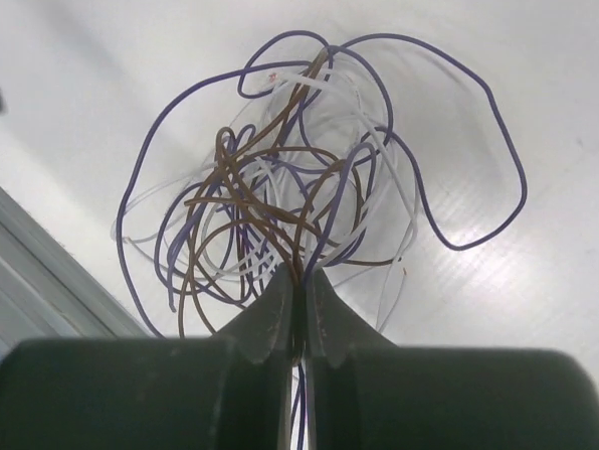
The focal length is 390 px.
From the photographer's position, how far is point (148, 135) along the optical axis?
0.724 feet

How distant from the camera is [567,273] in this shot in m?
0.184

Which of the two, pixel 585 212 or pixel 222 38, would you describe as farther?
pixel 222 38

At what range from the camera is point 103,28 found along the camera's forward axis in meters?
0.219

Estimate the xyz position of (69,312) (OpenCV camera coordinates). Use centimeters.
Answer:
(-14.5, 5.5, 24.8)

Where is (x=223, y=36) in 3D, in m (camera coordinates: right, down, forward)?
(-0.039, -0.098, 0.205)

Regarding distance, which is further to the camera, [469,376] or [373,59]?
[373,59]

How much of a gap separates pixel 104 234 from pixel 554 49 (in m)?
0.253

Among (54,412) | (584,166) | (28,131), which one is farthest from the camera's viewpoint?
(28,131)

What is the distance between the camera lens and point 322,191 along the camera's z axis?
0.203 meters

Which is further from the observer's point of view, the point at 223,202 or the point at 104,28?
the point at 104,28

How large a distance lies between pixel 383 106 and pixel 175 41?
0.381ft

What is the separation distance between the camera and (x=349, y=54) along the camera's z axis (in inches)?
7.57

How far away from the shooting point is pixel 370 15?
0.621 ft

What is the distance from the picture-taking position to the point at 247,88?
0.206 metres

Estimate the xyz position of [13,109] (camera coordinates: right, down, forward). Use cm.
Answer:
(-17.2, -6.9, 23.7)

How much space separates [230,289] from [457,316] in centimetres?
12.1

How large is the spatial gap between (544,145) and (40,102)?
27.4 centimetres

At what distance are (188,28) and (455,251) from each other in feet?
0.589

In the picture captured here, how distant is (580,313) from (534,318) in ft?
0.067

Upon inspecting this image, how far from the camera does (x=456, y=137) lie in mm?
187

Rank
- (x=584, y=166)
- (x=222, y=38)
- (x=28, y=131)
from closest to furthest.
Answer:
(x=584, y=166)
(x=222, y=38)
(x=28, y=131)

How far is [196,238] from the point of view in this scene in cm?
21.5
